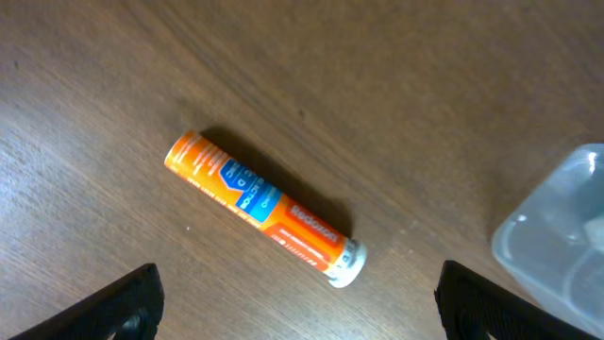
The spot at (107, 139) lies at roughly 0.200 meters from the camera.
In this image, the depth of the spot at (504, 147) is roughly 0.227 meters.
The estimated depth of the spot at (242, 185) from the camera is 0.183 meters.
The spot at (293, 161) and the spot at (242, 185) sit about 0.045 meters from each other.
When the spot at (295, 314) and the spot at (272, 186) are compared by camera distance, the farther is the spot at (295, 314).
